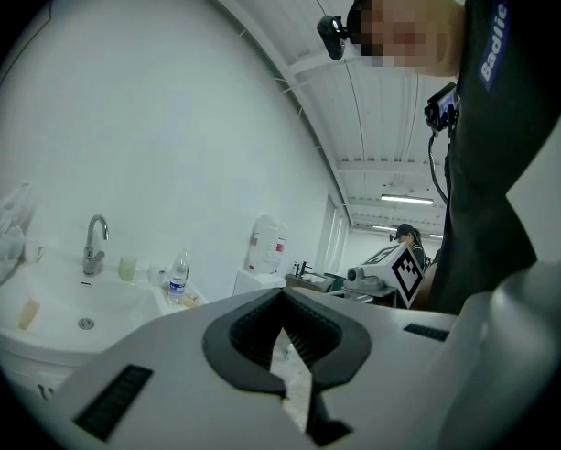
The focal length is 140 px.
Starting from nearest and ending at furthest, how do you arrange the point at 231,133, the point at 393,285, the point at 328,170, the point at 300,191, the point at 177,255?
the point at 393,285
the point at 177,255
the point at 231,133
the point at 300,191
the point at 328,170

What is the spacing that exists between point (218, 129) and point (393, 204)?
4408 millimetres

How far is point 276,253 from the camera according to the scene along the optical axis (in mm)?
1051

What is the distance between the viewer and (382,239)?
4.057 m

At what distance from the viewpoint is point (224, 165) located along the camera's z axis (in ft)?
2.758

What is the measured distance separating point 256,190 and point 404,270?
1088 millimetres

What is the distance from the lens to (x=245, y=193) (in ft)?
3.359

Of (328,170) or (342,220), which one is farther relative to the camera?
(342,220)

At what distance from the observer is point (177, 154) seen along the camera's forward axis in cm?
58.6

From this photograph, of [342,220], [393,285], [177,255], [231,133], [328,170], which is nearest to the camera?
[393,285]

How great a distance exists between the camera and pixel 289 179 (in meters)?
1.505

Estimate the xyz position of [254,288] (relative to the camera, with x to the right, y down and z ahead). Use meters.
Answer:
(-0.180, 0.446, 0.920)

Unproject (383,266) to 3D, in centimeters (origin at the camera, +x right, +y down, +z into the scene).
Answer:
(13.8, 5.6, 15.7)

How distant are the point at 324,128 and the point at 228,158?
5.764ft

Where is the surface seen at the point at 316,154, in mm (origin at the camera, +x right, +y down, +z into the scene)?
(585, -1155, 2075)

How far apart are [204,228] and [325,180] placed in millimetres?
2399

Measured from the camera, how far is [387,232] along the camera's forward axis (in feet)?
13.149

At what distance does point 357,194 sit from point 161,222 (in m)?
4.195

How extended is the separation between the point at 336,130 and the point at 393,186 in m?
2.018

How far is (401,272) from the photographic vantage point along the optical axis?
0.148m

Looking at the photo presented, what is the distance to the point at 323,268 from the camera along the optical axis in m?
3.574

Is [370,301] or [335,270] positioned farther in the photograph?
[335,270]

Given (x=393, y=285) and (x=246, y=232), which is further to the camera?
(x=246, y=232)
